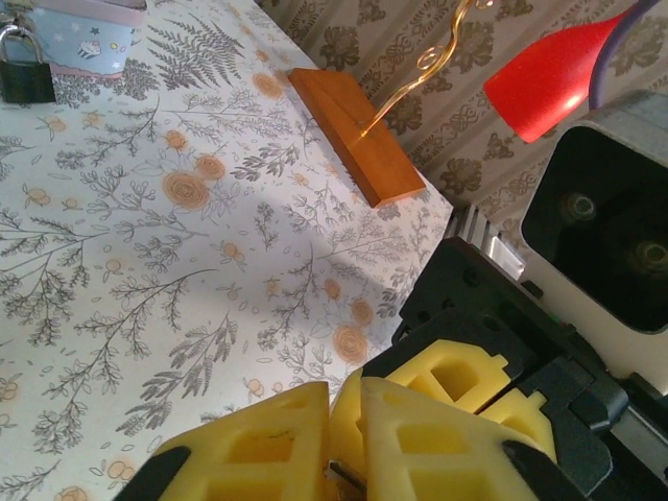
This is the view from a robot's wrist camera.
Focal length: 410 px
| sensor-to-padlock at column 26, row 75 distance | 29.0 cm |
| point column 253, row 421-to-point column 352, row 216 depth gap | 40.3 cm |
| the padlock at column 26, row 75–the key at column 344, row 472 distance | 34.9 cm |
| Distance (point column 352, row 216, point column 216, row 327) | 22.2 cm |
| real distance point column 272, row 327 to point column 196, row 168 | 16.2 cm |
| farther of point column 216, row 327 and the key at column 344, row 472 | Point column 216, row 327 |
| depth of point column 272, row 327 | 33.8 cm |
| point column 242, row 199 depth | 38.7 cm |
